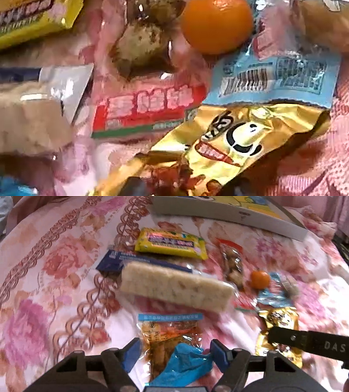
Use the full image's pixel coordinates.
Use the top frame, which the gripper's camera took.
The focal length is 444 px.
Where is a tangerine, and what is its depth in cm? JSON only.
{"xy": [217, 21], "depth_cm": 21.9}
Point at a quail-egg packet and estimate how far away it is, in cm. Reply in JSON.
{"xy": [151, 7], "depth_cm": 25.2}
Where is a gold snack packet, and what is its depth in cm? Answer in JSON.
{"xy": [231, 143], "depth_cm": 14.6}
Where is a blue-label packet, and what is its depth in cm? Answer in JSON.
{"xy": [272, 78], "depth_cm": 19.9}
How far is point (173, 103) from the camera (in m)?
0.225
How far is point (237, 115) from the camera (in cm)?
15.7
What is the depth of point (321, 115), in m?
0.159
